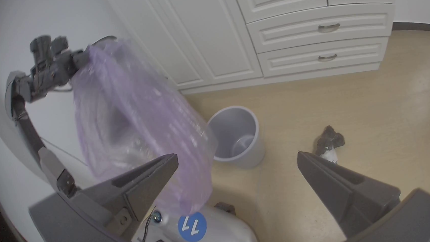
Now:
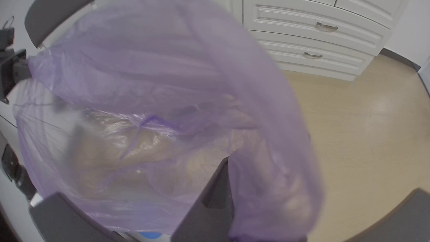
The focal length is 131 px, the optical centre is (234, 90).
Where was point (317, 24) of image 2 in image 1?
[319, 27]
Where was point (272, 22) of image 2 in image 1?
[279, 40]
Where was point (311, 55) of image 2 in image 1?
[327, 58]
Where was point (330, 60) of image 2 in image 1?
[346, 56]
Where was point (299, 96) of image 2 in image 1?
[325, 100]
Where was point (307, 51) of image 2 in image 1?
[321, 55]
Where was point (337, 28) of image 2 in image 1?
[339, 24]
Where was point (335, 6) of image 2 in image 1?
[329, 5]
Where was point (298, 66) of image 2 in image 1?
[317, 72]
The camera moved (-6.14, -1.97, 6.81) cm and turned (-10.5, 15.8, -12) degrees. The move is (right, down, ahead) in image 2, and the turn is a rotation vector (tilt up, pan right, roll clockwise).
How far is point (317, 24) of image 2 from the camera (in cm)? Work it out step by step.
Match in image 1: (319, 27)
Lens distortion: too large to triangulate
Depth by eye ~ 50.1 cm
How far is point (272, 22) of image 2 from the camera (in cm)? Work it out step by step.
Match in image 1: (279, 40)
Lens distortion: too large to triangulate
Depth by eye ~ 55.7 cm
